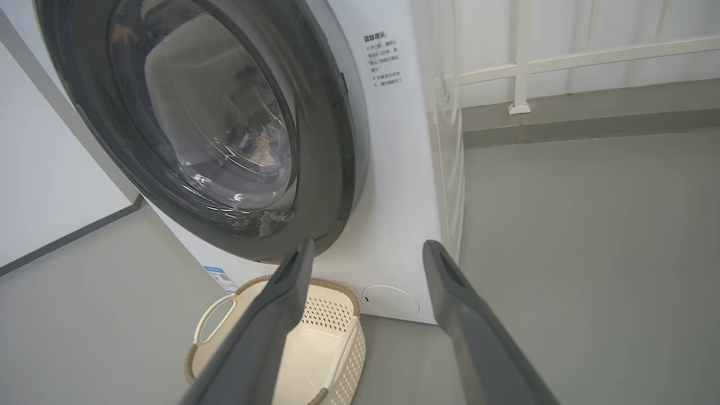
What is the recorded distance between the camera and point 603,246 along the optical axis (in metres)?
0.534

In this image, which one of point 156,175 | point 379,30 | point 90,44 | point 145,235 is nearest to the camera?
point 379,30

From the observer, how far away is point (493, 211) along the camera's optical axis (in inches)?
27.62

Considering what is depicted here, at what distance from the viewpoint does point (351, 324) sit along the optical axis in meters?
0.407

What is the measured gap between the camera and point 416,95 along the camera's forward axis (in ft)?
0.858

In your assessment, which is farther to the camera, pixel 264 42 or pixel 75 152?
pixel 75 152

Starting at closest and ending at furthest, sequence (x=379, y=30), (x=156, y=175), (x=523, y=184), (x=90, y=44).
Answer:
(x=379, y=30) → (x=90, y=44) → (x=156, y=175) → (x=523, y=184)

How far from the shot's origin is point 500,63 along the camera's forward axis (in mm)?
924

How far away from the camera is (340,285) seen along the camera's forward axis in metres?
0.477

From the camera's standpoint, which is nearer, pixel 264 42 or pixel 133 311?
pixel 264 42

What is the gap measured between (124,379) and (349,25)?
84.2cm

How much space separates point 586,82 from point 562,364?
0.979 metres

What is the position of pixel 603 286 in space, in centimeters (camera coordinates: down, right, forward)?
(14.5, 43.0, 47.2)

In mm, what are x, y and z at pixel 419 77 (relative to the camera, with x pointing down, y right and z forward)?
(-118, 56, 254)

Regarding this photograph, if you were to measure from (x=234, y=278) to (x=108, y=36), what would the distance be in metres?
0.496

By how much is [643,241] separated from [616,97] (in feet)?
2.033

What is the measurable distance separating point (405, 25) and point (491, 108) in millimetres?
924

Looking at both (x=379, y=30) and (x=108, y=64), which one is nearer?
(x=379, y=30)

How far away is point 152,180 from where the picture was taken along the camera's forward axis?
0.456 meters

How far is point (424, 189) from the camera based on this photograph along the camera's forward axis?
1.051 ft

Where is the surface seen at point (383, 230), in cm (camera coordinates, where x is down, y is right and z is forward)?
(3.8, 3.3, 38.2)

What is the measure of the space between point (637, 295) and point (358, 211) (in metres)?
0.493

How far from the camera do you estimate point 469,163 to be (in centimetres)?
89.8
